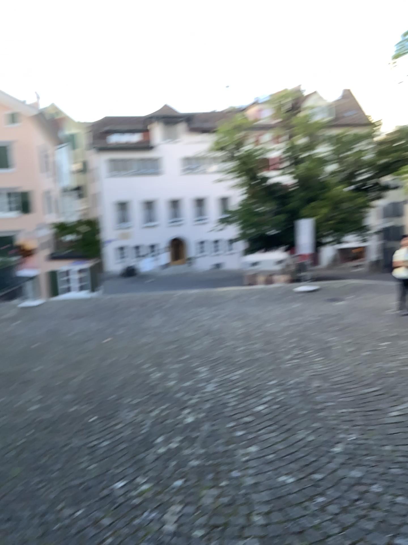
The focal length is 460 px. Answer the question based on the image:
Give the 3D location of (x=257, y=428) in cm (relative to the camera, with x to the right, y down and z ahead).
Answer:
(40, 119, 337)

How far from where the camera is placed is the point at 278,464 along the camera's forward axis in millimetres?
2770

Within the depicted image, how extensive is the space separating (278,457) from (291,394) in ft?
4.31

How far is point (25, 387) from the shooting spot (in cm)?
490

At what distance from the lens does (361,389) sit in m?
4.12

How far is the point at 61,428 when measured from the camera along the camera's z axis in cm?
365

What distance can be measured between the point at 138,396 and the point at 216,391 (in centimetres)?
75

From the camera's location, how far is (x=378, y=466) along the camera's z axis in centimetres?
267

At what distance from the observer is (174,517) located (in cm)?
227

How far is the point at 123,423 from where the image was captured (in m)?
3.65

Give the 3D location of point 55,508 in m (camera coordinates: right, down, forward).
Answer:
(-0.80, 1.30, 2.45)

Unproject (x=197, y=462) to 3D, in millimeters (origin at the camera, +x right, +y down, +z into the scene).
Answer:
(-34, 1227, 2863)

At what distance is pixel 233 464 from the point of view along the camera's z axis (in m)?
2.80

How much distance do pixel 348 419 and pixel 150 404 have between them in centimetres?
169

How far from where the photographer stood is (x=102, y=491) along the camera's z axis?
2596mm
